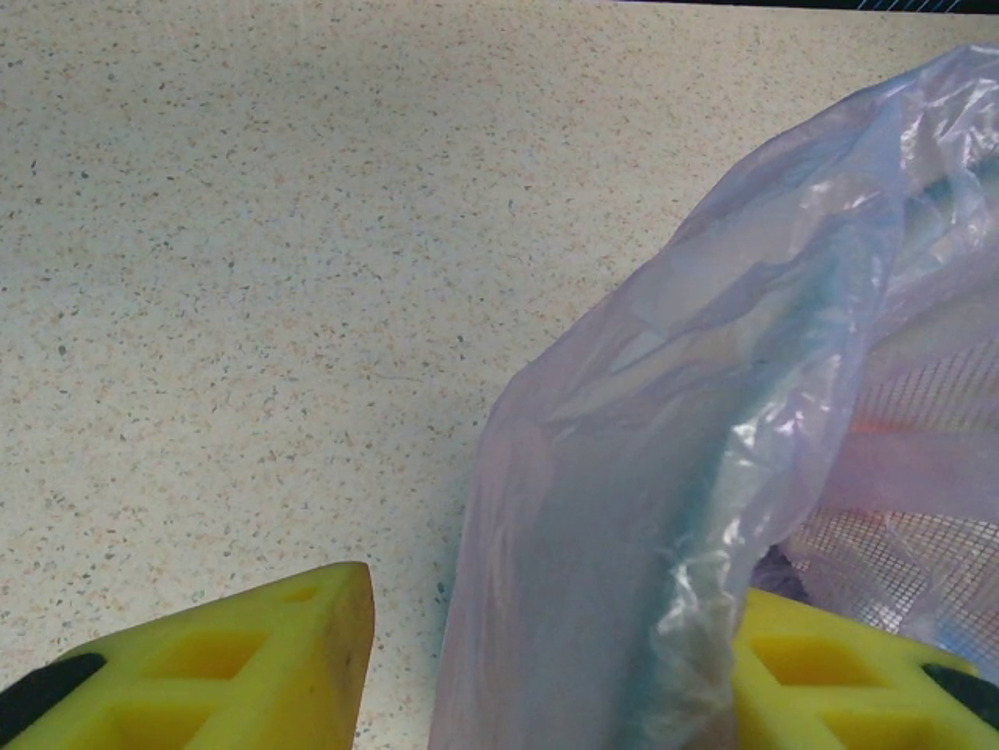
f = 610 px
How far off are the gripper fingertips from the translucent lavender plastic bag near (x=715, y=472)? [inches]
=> 1.7 in.
